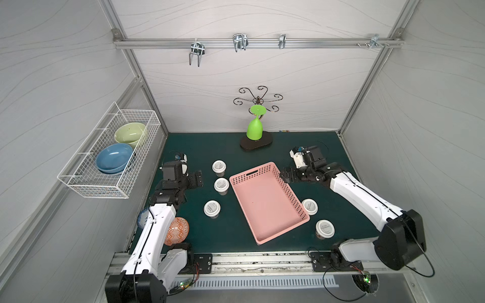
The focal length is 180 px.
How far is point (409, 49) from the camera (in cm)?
77.6
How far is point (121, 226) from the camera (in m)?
0.809
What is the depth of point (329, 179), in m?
0.573
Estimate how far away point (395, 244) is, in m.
0.413
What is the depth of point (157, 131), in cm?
79.9
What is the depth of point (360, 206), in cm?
50.1
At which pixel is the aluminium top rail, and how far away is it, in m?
(118, 43), 0.786 m
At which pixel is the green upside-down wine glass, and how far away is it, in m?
(254, 128), 0.924 m
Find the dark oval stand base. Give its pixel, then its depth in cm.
(246, 144), 117.0 cm
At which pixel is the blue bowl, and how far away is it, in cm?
(113, 158), 66.4 cm
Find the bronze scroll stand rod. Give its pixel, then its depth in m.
(260, 102), 0.940 m
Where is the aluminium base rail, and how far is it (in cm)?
(222, 263), 76.4 cm
